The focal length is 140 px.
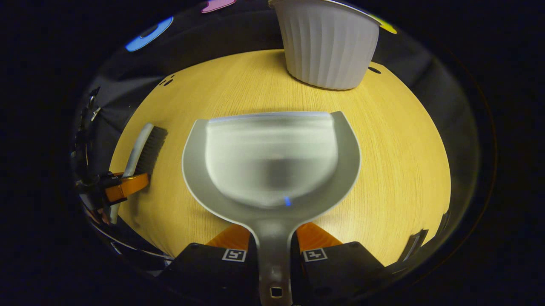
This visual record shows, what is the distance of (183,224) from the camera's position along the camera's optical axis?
0.151 metres

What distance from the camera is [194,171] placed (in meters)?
0.138

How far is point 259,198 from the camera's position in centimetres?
14.8

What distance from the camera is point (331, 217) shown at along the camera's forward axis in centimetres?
14.4

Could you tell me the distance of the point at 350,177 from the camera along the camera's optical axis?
12.3 centimetres

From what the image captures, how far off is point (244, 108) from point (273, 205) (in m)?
0.187

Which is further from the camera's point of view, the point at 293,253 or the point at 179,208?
the point at 179,208

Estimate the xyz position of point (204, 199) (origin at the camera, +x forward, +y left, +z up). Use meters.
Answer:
(0.117, 0.068, -0.049)

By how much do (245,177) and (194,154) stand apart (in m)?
0.073

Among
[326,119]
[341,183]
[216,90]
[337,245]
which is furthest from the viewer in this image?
[216,90]

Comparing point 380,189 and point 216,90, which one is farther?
point 216,90

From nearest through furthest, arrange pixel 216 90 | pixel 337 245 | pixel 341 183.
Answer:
1. pixel 337 245
2. pixel 341 183
3. pixel 216 90

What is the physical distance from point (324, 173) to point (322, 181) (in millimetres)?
12

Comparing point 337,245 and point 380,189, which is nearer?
point 337,245

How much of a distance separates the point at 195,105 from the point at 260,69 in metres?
0.188

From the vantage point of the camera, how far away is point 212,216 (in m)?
0.155

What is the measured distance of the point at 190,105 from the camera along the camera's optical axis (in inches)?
9.75

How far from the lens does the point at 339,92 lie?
22.6 cm

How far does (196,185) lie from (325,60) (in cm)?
27.5

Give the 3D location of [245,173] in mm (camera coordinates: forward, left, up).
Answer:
(161, 34, -23)

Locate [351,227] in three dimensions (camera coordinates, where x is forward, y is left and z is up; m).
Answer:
(0.134, -0.103, -0.107)

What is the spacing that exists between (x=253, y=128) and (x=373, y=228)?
23.5cm

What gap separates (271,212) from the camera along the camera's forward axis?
13.0 cm
